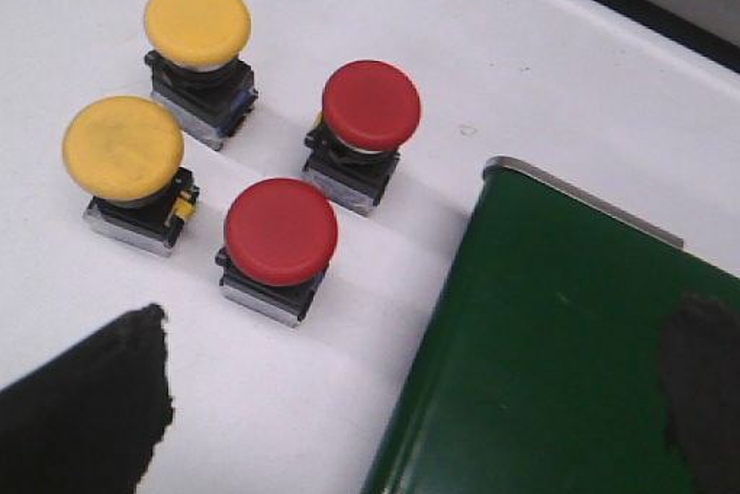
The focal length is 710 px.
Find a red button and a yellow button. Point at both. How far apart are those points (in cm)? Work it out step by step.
Red button: pixel (279, 228), depth ≈ 23.9 cm
Yellow button: pixel (124, 141), depth ≈ 24.0 cm
Gap in the image plane ≈ 6.0 cm
Depth gap = 24.0 - 23.9 = 0.1 cm
Total distance = √(gap in the image plane² + depth gap²) = √(6.0² + 0.1²) = 6.0 cm
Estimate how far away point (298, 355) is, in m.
0.296
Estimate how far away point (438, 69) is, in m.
0.366
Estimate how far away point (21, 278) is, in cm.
28.5
